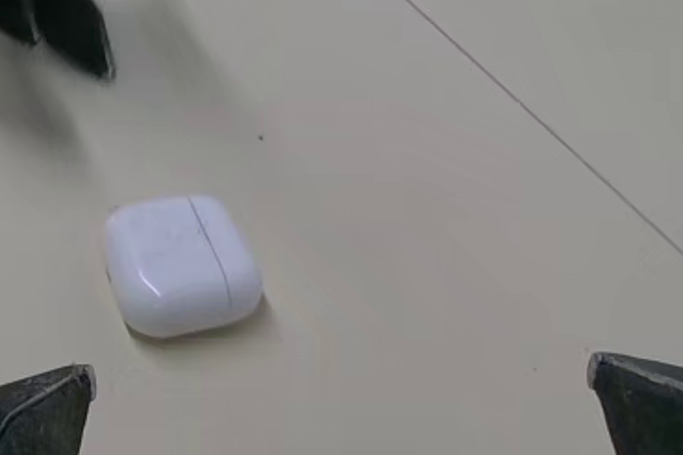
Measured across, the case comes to 45 mm.
